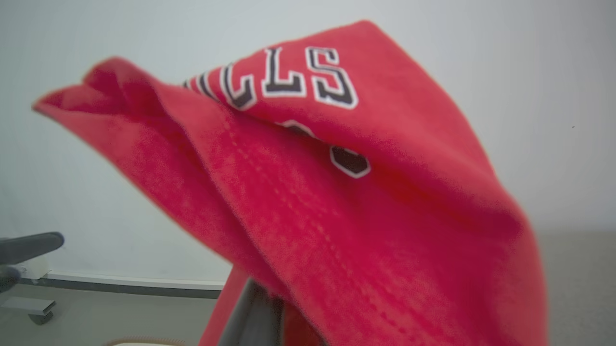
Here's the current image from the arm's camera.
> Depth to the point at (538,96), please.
About 458 millimetres.
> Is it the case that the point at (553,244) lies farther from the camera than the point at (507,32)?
yep
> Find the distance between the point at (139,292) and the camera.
761 millimetres from the camera.
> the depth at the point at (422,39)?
The camera is 444 millimetres from the point at (422,39).
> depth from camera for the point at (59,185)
Looks like 641 millimetres.
